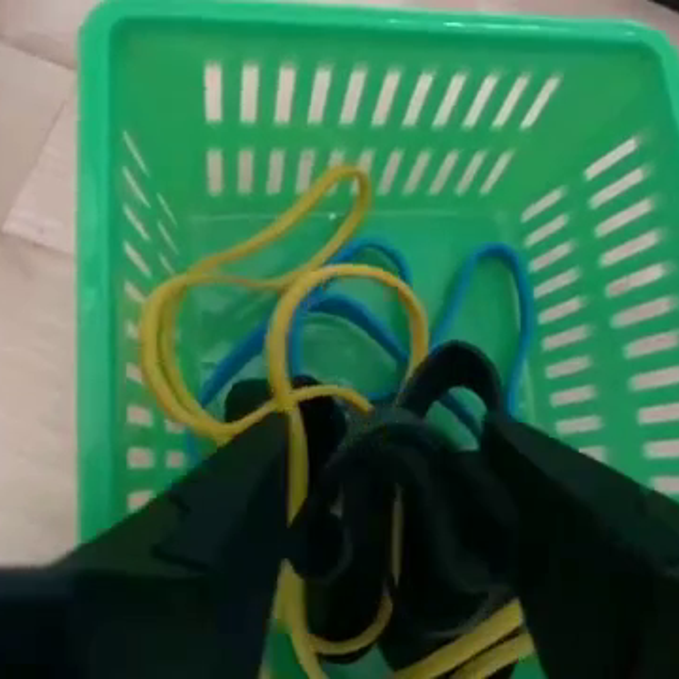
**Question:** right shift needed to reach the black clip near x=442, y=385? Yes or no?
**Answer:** yes

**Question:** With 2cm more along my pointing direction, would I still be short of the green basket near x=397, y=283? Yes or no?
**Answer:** yes

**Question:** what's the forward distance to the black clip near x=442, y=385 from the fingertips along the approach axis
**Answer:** around 22mm

